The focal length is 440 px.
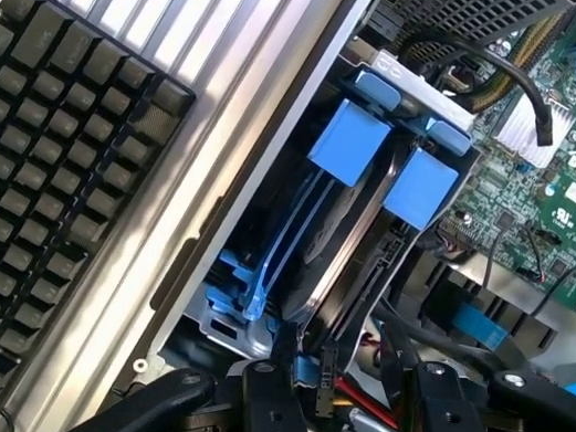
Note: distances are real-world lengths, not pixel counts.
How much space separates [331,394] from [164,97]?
0.194 meters

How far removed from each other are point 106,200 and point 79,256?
0.136 feet

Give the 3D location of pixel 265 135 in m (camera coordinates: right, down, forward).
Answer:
(-0.007, -0.026, 0.142)

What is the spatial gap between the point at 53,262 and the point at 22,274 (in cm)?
2.8

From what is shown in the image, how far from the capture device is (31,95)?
0.870 ft

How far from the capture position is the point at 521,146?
11.43 inches

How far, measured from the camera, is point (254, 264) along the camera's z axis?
193 millimetres

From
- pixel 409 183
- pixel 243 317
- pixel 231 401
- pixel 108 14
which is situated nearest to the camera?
pixel 231 401

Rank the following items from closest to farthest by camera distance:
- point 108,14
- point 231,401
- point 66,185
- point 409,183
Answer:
point 231,401, point 409,183, point 66,185, point 108,14

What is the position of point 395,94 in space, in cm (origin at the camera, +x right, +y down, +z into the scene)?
(3.7, -4.2, 14.9)

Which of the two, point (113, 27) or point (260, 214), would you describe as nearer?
point (260, 214)

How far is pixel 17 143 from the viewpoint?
0.867ft

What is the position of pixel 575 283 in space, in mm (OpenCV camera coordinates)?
(219, 51, 320)

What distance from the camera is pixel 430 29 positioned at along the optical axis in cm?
22.3

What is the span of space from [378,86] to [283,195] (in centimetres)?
6.8

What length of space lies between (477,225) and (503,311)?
0.084 meters

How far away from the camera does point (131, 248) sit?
307 millimetres

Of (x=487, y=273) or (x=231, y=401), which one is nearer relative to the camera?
(x=231, y=401)

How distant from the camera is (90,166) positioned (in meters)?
0.273

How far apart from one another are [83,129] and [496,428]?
0.260 metres

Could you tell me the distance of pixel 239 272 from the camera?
19.2 cm

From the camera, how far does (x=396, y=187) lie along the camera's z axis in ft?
0.519
